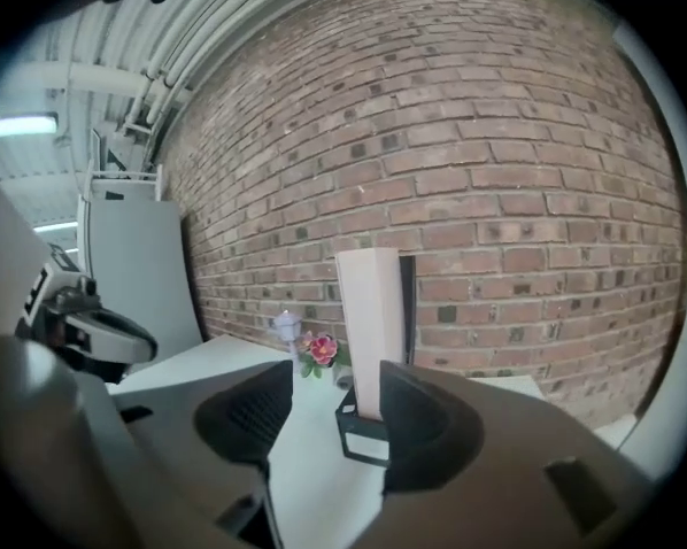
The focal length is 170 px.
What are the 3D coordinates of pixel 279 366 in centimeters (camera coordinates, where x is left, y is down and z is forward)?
(3.6, 5.2, 8.7)

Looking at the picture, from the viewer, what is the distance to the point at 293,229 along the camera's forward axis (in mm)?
490

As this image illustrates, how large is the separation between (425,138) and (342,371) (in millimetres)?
611

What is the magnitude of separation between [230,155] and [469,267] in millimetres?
916

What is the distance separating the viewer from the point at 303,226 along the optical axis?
18.70 inches

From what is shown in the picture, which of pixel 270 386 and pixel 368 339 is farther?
pixel 368 339

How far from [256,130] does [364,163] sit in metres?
0.469

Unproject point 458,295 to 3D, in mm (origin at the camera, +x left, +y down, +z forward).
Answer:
(-255, 46, 344)

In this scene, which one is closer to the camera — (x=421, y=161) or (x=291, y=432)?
(x=291, y=432)

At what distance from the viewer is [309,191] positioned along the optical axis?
0.448 metres

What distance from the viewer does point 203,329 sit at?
0.917 meters

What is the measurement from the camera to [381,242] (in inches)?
15.60

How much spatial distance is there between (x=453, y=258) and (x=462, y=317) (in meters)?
0.135

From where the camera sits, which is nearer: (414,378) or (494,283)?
(414,378)

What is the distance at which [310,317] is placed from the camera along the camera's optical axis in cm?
51.8

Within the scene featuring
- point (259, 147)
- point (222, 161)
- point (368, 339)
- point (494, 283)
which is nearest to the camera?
point (368, 339)

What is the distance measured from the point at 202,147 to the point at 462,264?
4.146 ft

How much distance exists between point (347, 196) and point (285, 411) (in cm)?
42.9

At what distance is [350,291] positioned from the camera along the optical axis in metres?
0.173

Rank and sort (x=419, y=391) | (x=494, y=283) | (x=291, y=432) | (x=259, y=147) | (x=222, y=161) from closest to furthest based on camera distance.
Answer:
(x=419, y=391), (x=291, y=432), (x=494, y=283), (x=259, y=147), (x=222, y=161)

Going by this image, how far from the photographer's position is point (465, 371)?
0.353m

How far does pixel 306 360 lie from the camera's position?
0.377 meters

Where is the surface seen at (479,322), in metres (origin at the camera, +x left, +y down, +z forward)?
(-0.309, 0.106, 0.330)
